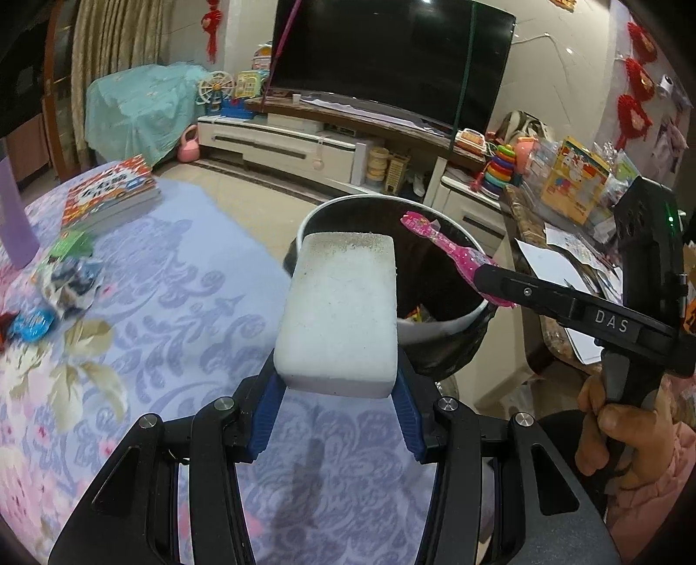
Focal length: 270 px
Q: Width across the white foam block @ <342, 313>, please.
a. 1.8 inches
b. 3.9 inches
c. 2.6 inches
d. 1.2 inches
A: a
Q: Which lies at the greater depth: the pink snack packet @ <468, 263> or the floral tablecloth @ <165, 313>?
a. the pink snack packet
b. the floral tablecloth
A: b
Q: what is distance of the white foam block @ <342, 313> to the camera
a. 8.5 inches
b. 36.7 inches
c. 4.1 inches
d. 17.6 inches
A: c
